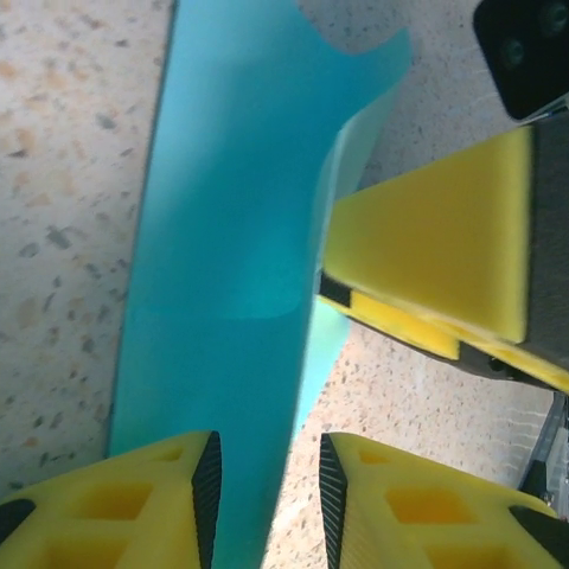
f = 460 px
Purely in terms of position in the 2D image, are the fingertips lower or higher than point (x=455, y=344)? lower
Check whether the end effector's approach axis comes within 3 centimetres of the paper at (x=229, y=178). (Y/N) N
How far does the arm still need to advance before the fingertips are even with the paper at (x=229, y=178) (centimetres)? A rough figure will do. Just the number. 5
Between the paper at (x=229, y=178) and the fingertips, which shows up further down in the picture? the fingertips
